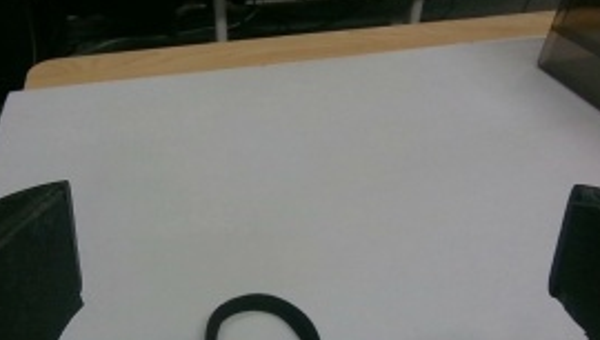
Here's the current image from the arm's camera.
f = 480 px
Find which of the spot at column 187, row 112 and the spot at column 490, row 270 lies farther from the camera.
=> The spot at column 187, row 112
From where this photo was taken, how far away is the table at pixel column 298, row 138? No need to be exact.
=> 33 cm
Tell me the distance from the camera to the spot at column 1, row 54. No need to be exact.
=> 134 cm
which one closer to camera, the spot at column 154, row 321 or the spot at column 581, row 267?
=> The spot at column 581, row 267
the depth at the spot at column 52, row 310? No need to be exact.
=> 8 cm
